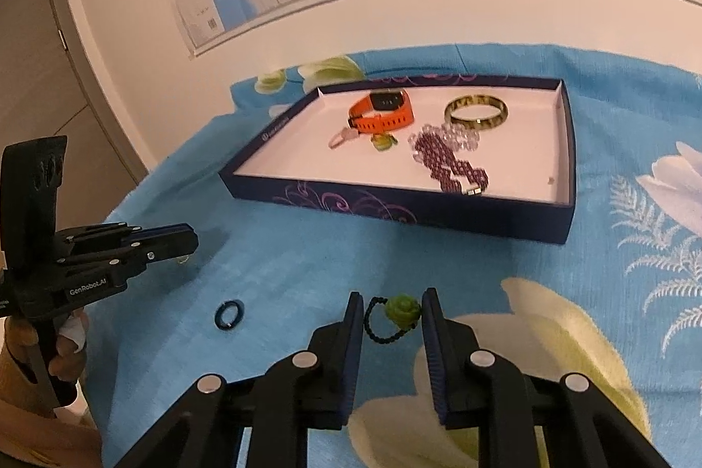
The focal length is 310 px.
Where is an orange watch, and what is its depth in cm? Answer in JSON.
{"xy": [381, 124], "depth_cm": 29.0}
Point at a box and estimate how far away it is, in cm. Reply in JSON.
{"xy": [287, 164], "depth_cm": 30.4}
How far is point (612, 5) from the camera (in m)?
0.220
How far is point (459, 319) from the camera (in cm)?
15.0
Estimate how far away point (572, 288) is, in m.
0.143
